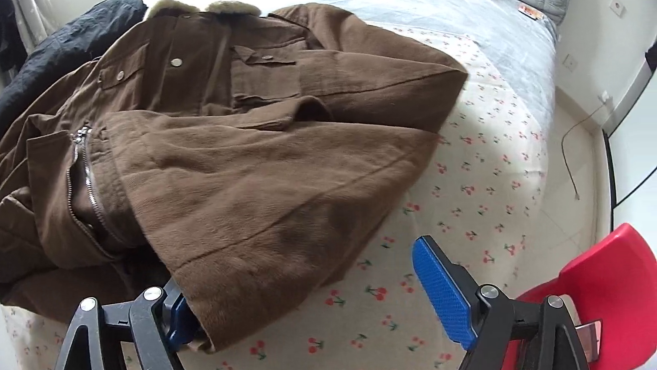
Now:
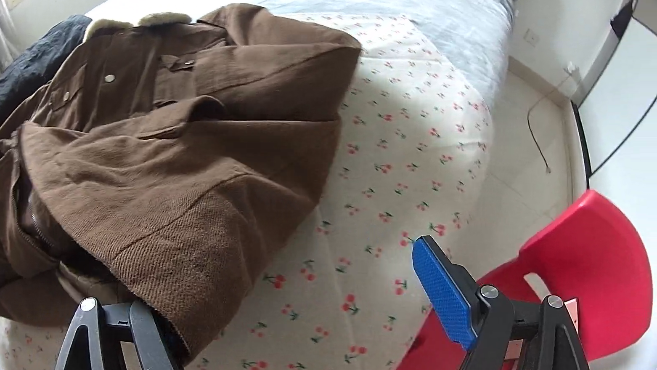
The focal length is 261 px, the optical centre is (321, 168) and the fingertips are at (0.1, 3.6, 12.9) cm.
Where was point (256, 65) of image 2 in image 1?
[366, 74]
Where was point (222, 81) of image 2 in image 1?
[332, 86]
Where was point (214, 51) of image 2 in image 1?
[316, 53]
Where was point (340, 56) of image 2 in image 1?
[451, 79]
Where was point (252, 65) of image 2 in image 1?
[362, 73]
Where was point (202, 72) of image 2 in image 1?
[307, 73]
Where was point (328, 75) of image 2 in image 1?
[440, 96]
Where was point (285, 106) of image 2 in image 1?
[399, 120]
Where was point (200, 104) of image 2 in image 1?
[305, 103]
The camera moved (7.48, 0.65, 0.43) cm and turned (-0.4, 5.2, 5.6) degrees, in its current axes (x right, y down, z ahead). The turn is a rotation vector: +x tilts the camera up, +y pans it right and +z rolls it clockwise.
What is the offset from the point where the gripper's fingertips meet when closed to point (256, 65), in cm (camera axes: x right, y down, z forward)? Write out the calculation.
In image 1: (366, 74)
Lens distortion: too large to triangulate
Depth by eye ~ 22.7 cm
Right of the camera ~ -6.1 cm
Down from the camera ~ -9.8 cm
Offset = (right, down, depth) - fingertips = (-6.1, -9.8, 22.7) - (0.1, 3.6, 12.9) = (-6.2, -13.4, 9.8) cm
Between the fingers? no
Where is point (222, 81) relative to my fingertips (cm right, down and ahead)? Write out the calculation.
In image 1: (332, 86)
Lens distortion: too large to triangulate
Depth by eye ~ 22.3 cm
Right of the camera ~ -9.3 cm
Down from the camera ~ -8.2 cm
Offset = (right, down, depth) - fingertips = (-9.3, -8.2, 22.3) - (0.1, 3.6, 12.9) = (-9.4, -11.8, 9.4) cm
Between the fingers? no
